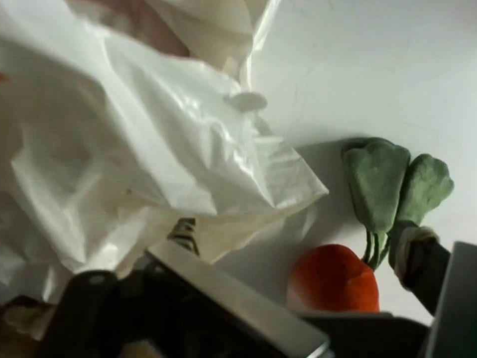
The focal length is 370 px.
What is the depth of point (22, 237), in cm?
28.2
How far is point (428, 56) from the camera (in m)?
0.32
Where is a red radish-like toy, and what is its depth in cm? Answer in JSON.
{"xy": [333, 279], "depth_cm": 29.0}
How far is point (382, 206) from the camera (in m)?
0.29
